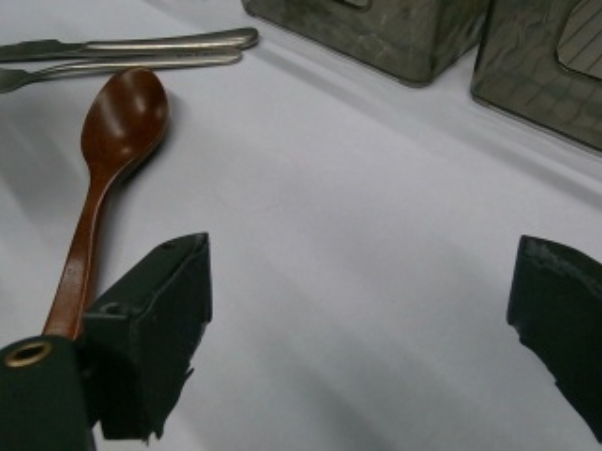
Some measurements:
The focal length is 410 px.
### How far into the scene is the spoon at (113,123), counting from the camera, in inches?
approximately 7.8 inches

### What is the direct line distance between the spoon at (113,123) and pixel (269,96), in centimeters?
approximately 7.8 centimeters

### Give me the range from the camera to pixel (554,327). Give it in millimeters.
approximately 79 millimeters

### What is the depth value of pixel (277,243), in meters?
approximately 0.163 meters

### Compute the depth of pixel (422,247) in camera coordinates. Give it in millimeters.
approximately 154 millimeters

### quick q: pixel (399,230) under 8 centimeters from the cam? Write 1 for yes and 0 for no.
0

